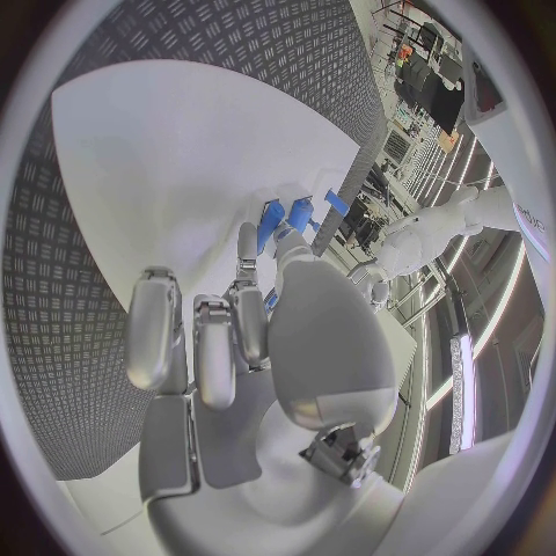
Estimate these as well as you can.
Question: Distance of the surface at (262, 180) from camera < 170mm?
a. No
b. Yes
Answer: b. Yes

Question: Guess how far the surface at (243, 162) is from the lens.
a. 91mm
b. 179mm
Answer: a. 91mm

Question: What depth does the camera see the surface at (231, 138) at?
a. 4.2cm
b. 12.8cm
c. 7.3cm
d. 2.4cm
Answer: c. 7.3cm

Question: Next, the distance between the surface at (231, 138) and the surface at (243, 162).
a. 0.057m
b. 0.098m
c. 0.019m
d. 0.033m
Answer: c. 0.019m

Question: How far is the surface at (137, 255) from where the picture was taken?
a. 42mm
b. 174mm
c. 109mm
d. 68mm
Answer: d. 68mm

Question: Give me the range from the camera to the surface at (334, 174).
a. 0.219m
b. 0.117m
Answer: a. 0.219m

